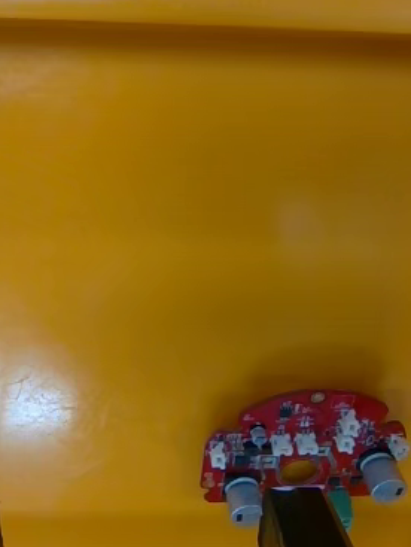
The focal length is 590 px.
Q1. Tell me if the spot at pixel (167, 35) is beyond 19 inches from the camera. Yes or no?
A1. no

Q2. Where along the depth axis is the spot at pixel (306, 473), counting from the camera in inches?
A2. 11.3

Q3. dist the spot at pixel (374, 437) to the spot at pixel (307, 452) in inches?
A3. 1.3

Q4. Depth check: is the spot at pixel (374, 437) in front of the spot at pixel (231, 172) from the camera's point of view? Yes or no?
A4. no

